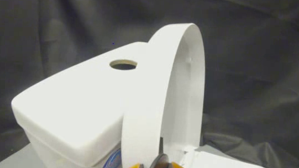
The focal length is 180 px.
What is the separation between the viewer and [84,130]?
150mm

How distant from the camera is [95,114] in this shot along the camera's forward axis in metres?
0.172

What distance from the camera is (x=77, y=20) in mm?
932

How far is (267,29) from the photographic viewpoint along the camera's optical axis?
27.68 inches

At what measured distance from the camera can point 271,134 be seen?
944 millimetres

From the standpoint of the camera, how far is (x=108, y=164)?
0.562 ft

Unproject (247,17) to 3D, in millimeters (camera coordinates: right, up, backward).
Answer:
(464, 382, -712)

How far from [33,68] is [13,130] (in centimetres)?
47.7

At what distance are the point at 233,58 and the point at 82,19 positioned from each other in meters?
0.871

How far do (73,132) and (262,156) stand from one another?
4.175 feet

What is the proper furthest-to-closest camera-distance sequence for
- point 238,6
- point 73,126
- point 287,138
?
point 287,138, point 238,6, point 73,126

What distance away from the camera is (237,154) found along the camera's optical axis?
1.021 m

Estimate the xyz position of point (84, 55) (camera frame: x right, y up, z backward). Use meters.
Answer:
(-0.403, 0.211, -1.048)

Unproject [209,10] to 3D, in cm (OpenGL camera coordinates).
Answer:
(27.9, 41.1, -75.7)

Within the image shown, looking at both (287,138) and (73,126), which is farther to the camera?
(287,138)

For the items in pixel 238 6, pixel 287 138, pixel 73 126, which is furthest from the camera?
pixel 287 138

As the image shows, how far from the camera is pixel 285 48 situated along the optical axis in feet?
2.341

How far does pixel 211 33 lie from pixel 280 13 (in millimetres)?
401

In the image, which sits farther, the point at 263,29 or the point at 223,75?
the point at 223,75

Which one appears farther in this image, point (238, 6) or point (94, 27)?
point (94, 27)

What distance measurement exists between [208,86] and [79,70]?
0.836m

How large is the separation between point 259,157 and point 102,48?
4.336 ft

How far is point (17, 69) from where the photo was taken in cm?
88.4
